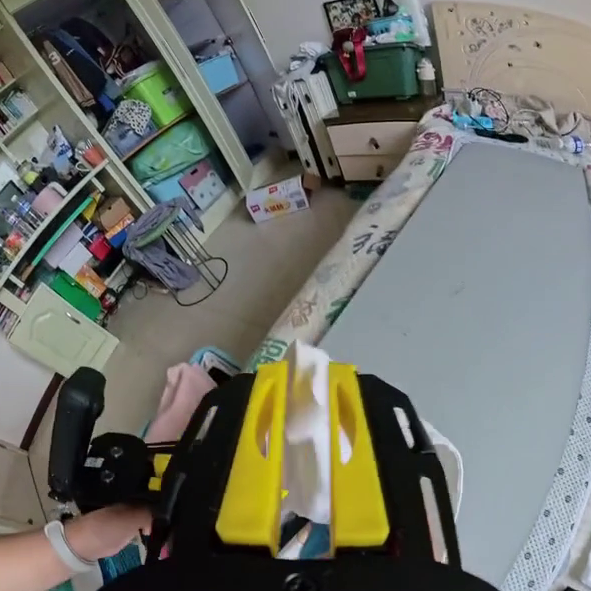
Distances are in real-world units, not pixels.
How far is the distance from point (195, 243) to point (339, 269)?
1684 mm

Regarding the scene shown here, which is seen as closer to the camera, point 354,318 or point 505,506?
point 505,506

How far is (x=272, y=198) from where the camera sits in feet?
6.328

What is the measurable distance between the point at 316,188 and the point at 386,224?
137.0cm

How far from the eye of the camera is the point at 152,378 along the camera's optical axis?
145.5 cm

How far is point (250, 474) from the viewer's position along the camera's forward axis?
6.3 cm

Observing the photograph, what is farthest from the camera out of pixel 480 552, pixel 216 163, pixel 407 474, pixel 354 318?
pixel 216 163

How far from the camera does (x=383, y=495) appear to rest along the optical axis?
0.055m

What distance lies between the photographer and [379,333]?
0.511 m

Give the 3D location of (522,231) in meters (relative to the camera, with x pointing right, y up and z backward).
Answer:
(0.551, 0.197, -0.569)

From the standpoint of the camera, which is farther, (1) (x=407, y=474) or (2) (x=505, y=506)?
(2) (x=505, y=506)

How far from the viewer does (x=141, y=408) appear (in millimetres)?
1345

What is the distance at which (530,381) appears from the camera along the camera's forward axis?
345 mm

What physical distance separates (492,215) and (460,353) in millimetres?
452

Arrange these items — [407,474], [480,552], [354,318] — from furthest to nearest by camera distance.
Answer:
[354,318], [480,552], [407,474]

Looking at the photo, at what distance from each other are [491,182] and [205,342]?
1444 millimetres

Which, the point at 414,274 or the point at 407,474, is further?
the point at 414,274

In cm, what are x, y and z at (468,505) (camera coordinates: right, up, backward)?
(24.5, -27.4, -26.6)

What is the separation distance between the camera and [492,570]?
187 mm

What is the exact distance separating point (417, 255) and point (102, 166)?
74.21 inches

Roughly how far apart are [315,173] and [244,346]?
4.561 ft

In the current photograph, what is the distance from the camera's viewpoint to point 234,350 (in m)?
1.345

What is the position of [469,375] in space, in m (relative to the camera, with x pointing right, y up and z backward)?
(0.288, -0.117, -0.395)
